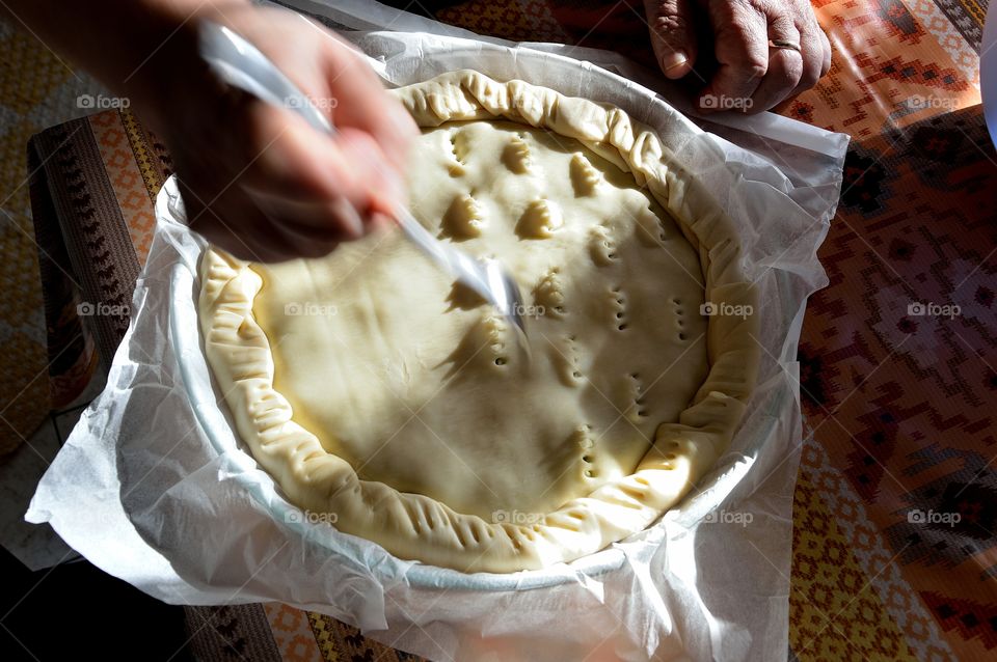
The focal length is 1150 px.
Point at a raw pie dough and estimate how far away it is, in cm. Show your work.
Pixel: (453, 365)
Edge pixels: (249, 448), (735, 241)
Size in pixels = sqrt((735 - 249)**2 + (448 - 241)**2) = 528 px
Real size ~ 26.5 cm
Distance from the camera = focal length * real size / size in pixels = 1150 * 26.5 / 528 = 57.7 cm
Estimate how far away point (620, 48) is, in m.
0.70
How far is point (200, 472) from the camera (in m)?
0.53
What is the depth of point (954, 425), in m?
0.59
